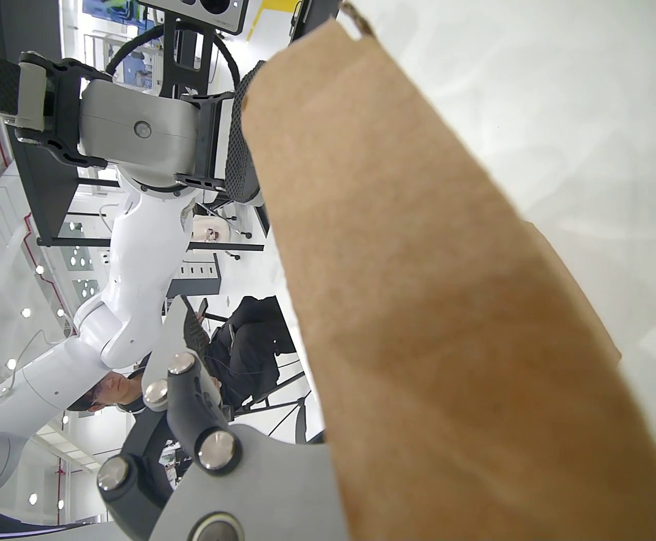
Input: Along the viewing direction, how far away is the spot at (63, 461) in centimeters? Round it. Don't use digits.
Output: three hundred eighty-six centimetres
Input: I need to know which is nearer the camera, the spot at (217, 101) or the spot at (95, 317).
Output: the spot at (217, 101)
Input: For this image, is the spot at (448, 18) less than 8 centimetres away from the camera? Write 1 for yes and 0 for no.
Output: 0
Input: Could you estimate how far the spot at (85, 216) is from the camera in centimeters? Round it. Don't use digits.
Output: four hundred thirteen centimetres
Input: In terms of depth, which comes first from the camera: the spot at (498, 128) or the spot at (249, 320)?
Output: the spot at (498, 128)
